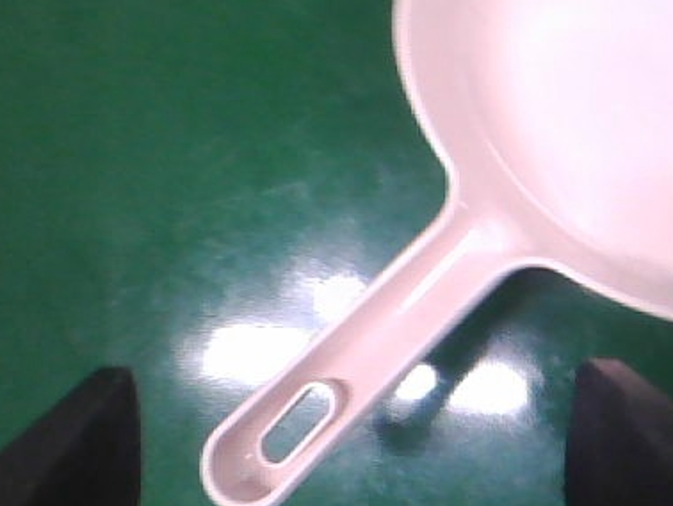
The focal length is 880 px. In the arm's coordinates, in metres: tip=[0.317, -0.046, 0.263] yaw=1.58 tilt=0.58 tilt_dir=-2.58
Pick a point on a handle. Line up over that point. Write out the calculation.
Handle: at (463, 252)
Where the gripper would land: (545, 345)
Offset right in the image ≈ -0.018 m
Offset up in the image ≈ 0.032 m
Image right, in the arm's axes = (cos(yaw), sin(yaw)) = (cos(1.58), sin(1.58)) = (-0.009, 1.000)
Image up, in the arm's axes = (-sin(yaw), cos(yaw)) = (-1.000, -0.009)
Move = offset right × image right + offset up × image up = -0.018 × (-0.009, 1.000) + 0.032 × (-1.000, -0.009) = (-0.032, -0.018) m
Goal = tip + move = (0.317, -0.046) + (-0.032, -0.018) = (0.285, -0.064) m
Distance to move = √((-0.032)² + (-0.018)²) = 0.037 m
Lined up before the move (within 0.02 m)? 0.037 ≥ 0.02, so no
